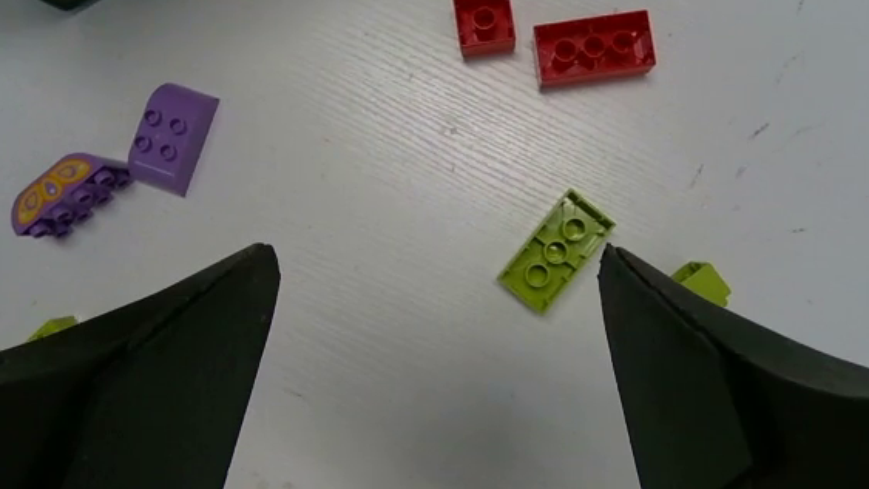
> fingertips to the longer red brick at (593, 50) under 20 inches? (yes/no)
Yes.
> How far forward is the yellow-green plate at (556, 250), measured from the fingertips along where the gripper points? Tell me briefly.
Around 4.1 inches forward.
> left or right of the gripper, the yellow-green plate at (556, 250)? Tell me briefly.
Right, judging by the image.
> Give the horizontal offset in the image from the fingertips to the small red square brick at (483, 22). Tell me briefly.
Something like 0.6 inches to the right.
